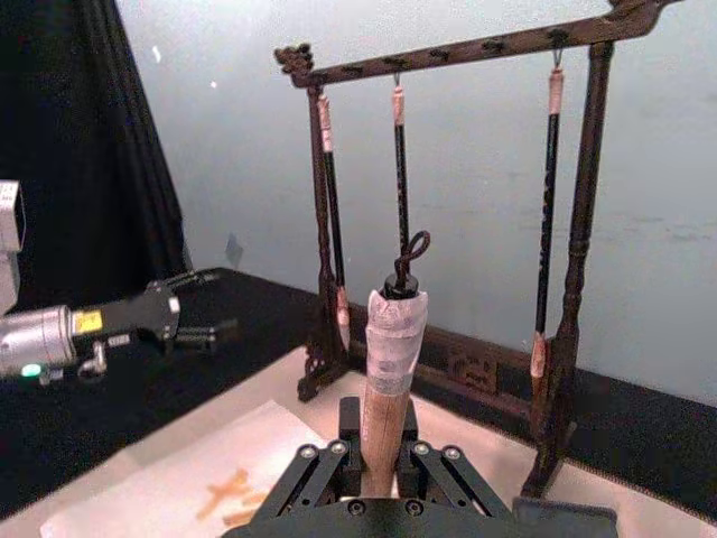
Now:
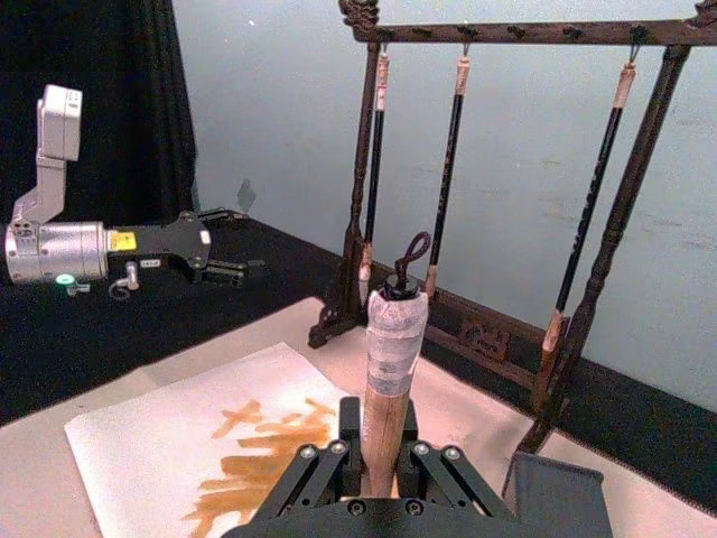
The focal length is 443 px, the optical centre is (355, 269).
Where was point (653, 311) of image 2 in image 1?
[653, 312]
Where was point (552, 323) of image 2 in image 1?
[535, 346]
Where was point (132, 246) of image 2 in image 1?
[98, 325]
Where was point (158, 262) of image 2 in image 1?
[127, 338]
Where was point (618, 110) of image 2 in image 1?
[555, 116]
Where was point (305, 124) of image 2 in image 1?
[277, 173]
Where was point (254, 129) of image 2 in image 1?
[231, 185]
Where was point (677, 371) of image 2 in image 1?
[692, 374]
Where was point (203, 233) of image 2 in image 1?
[172, 301]
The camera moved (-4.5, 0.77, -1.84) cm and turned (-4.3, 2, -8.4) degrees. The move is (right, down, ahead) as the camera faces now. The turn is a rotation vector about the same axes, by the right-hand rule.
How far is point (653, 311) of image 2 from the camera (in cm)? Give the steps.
Same point in image 1: (653, 312)
Lens distortion: small
Corrected for the turn = (653, 312) rotated by (4.3, -2, 8.4) degrees = (622, 319)
Disparity in x = 622 - 653 = -31 px
Pixels from centre = 622 - 355 = 267 px
Depth = (focal length * move right - pixels from centre * move ahead) / disparity = (443 * (-4.5) - 267 * (-1.84)) / (-31) = (-1993.5 - (-491.28)) / (-31) = -1502.22 / (-31) = 48.5 cm
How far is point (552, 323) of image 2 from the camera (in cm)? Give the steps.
Same point in image 1: (535, 346)
Lens distortion: small
Corrected for the turn = (535, 346) rotated by (4.3, -2, 8.4) degrees = (505, 335)
Disparity in x = 505 - 552 = -47 px
Pixels from centre = 505 - 355 = 150 px
Depth = (focal length * move right - pixels from centre * move ahead) / disparity = (443 * (-4.5) - 150 * (-1.84)) / (-47) = (-1993.5 - (-276)) / (-47) = -1717.5 / (-47) = 36.5 cm
